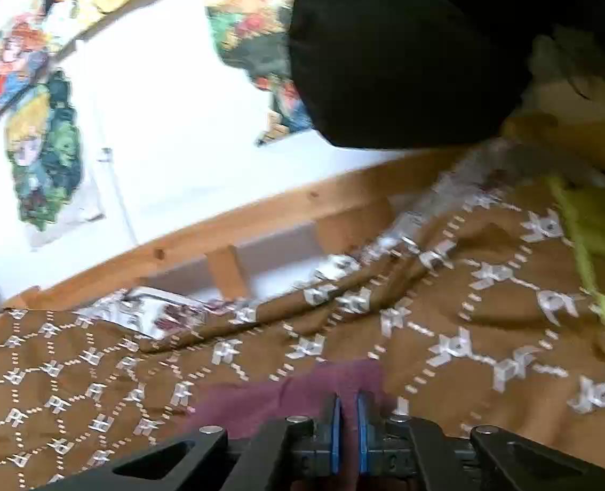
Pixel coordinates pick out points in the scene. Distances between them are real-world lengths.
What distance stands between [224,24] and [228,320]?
52.2 cm

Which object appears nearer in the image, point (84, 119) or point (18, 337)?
point (18, 337)

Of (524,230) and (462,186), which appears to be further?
(462,186)

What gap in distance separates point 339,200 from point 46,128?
67.5 centimetres

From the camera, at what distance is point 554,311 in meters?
0.22

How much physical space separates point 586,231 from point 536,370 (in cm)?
14.9

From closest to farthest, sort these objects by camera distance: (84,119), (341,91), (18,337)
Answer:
(341,91) → (18,337) → (84,119)

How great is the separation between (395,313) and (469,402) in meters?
0.14

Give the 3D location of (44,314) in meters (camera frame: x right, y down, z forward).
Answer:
(-0.469, 0.103, 0.604)

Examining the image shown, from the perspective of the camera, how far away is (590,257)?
0.26 m

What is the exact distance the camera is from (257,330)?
0.44 meters

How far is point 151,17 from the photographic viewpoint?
65.4cm

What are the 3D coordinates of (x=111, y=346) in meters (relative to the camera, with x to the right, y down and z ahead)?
(-0.313, 0.151, 0.583)

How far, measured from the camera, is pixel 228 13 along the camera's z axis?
24.90 inches

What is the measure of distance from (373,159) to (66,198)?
636 millimetres

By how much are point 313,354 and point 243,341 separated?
89 mm

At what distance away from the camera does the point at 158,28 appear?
658 mm

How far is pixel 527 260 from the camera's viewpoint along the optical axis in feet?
0.94

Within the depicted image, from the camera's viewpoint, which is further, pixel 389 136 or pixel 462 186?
pixel 462 186

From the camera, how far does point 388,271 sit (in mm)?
390

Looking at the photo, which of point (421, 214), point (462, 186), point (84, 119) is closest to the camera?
point (462, 186)

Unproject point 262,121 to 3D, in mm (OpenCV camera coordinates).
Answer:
(-72, -214, 668)

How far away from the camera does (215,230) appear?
649mm
